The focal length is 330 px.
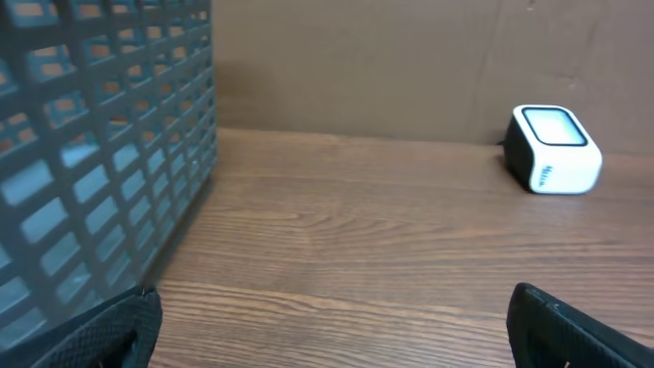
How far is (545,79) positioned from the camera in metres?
0.53

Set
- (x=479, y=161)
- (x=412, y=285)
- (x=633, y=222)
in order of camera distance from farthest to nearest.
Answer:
(x=479, y=161)
(x=633, y=222)
(x=412, y=285)

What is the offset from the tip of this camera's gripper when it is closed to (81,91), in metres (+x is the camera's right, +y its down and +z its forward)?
(-0.137, -0.086, 0.088)

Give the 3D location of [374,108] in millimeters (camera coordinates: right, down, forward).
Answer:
(81, -135, 589)

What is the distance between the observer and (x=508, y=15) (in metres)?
0.49

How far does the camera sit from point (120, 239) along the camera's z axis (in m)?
0.23

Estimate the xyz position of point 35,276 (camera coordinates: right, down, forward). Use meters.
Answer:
(-0.145, 0.045, 0.162)

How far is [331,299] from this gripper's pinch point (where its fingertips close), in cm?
21.4

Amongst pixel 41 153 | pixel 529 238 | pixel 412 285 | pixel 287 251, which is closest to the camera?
pixel 41 153

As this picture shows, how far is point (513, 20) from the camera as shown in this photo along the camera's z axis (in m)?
0.50

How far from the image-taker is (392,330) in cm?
27.1

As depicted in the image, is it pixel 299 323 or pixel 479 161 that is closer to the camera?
pixel 299 323

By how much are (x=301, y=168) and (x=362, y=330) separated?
284 millimetres

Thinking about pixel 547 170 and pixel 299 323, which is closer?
pixel 299 323

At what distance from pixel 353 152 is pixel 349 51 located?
0.17 metres

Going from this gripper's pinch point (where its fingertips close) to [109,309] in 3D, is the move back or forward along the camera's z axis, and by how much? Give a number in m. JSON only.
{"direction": "back", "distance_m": 0.020}

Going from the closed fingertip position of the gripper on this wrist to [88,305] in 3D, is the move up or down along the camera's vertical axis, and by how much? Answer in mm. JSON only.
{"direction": "down", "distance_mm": 40}

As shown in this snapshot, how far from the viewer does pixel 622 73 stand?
51.5 cm

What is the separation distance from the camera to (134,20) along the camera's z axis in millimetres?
225

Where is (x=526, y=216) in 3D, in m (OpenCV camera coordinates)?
(0.246, 0.039, 0.409)

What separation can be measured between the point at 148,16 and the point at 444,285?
1.097ft

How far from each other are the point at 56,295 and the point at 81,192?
61mm

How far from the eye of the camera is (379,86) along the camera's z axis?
56.9 centimetres

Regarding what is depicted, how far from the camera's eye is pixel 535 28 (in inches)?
19.59

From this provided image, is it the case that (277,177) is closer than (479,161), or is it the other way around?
(277,177)

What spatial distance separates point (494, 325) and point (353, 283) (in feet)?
0.41

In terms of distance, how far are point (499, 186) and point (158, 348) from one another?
0.45 m
